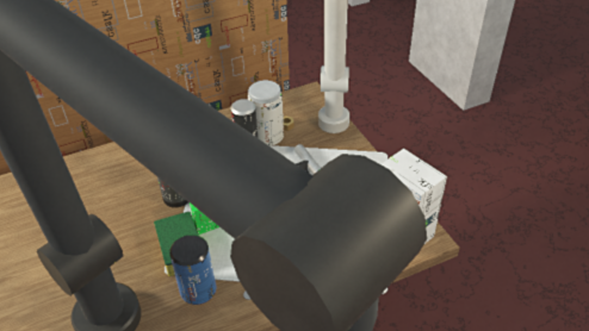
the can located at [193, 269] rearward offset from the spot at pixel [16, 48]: 483 mm
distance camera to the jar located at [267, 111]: 1277 mm
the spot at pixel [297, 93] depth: 1499 mm
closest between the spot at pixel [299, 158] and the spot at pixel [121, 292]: the spot at pixel [121, 292]
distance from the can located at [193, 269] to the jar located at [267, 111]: 432 mm
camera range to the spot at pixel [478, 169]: 2271 mm
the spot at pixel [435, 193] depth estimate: 1045 mm
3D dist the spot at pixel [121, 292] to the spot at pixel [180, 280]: 117 mm
